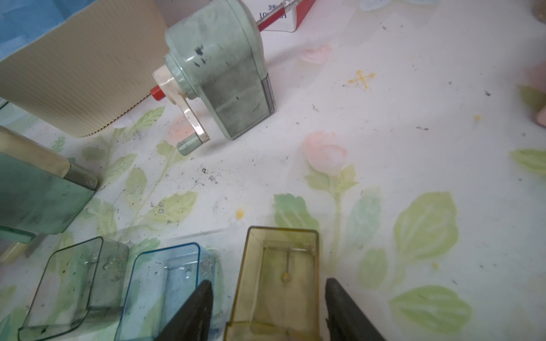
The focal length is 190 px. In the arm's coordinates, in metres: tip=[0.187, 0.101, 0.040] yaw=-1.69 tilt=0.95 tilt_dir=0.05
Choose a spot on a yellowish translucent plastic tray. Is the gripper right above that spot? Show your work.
Yellowish translucent plastic tray: at (283, 253)
Where the gripper would land: (282, 286)
Offset right in the picture ≈ 0.002 m
Offset up in the picture ≈ 0.019 m
Picture right, in the arm's axes = (cos(yaw), sin(yaw)) = (cos(-1.69), sin(-1.69)) = (-0.119, -0.993)
Picture up, in the arm's axes = (-sin(yaw), cos(yaw)) = (0.993, -0.119)
Move = offset right * picture right + offset up * picture up = 0.002 * (-0.119, -0.993) + 0.019 * (0.993, -0.119) = (0.019, -0.004) m
Goal = tip + move = (0.187, 0.101) + (0.019, -0.004) = (0.206, 0.097) m
Distance to move = sqrt(0.019^2 + (-0.004)^2) = 0.019 m
Lined up (within 0.02 m)? 0.019 < 0.02, so yes
